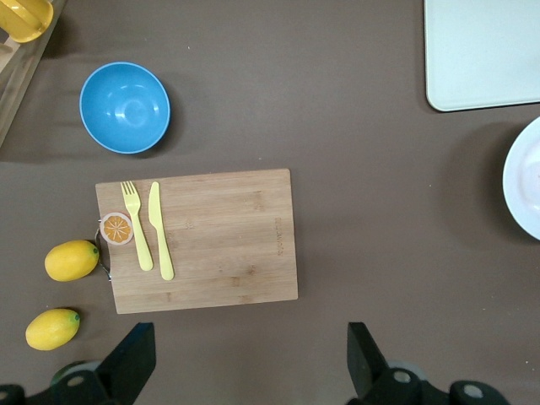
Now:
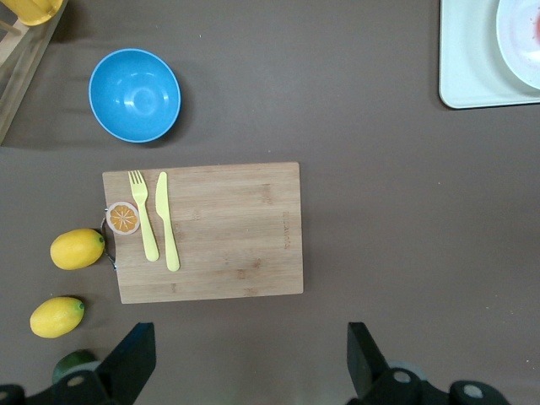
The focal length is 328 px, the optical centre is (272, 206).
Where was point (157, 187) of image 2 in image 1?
[149, 197]
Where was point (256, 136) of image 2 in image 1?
[246, 144]
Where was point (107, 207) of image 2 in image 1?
[101, 219]
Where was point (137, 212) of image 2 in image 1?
[131, 222]
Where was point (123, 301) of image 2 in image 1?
[119, 311]
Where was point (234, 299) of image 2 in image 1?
[230, 307]
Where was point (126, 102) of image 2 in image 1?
[117, 114]
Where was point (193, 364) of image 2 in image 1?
[190, 374]
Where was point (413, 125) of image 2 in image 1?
[401, 128]
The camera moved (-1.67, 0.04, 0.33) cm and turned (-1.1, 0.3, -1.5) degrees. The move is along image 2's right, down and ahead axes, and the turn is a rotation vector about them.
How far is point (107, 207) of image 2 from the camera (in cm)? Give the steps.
In image 1: (101, 219)
Lens distortion: small
Without the rotation = (101, 219) rotated by (1.1, -0.3, 1.5) degrees = (99, 208)
Shift in x = 99 - 107 = -8 px, too small to triangulate
Depth ≈ 55.4 cm
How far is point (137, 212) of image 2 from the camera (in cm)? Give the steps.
In image 1: (131, 222)
Lens distortion: small
Without the rotation = (131, 222) rotated by (1.1, -0.3, 1.5) degrees = (129, 212)
Shift in x = 129 - 137 = -8 px, too small to triangulate
Depth ≈ 55.5 cm
